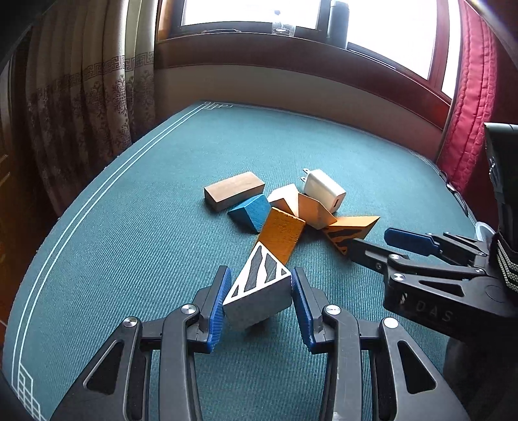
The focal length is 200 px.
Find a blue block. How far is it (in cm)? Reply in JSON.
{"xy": [250, 212], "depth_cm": 17.6}
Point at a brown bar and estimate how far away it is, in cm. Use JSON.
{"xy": [234, 191], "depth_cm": 19.5}
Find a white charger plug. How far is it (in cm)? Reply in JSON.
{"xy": [324, 189], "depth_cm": 19.9}
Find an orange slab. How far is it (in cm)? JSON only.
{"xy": [281, 235], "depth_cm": 15.8}
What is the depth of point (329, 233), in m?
0.181
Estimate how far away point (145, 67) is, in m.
0.433
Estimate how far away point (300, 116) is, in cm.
47.2
